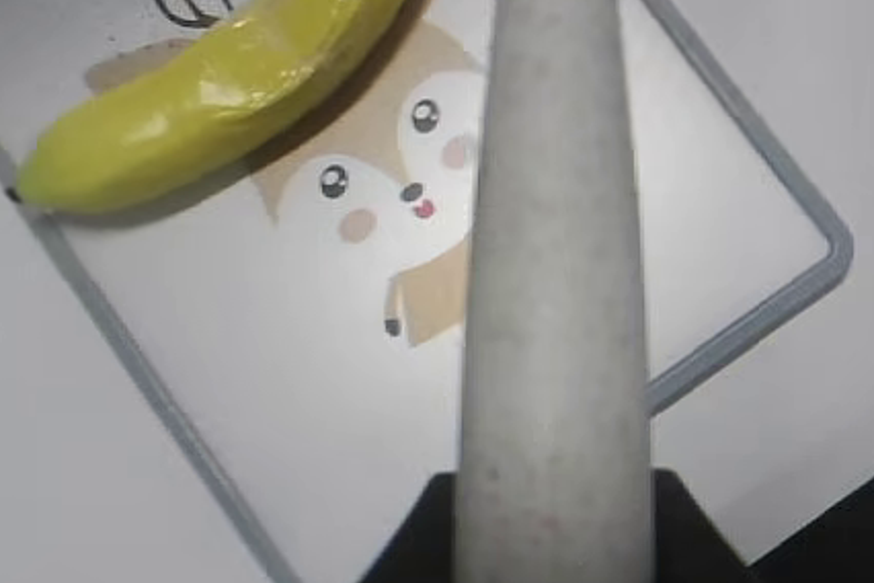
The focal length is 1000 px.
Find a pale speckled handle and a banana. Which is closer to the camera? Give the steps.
Pale speckled handle: at (554, 497), depth ≈ 8.9 cm
Banana: at (263, 66), depth ≈ 32.1 cm
Comparison: 8.9 < 32.1
Closer: pale speckled handle
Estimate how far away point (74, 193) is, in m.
0.325
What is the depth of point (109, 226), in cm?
35.2
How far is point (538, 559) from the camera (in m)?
0.088
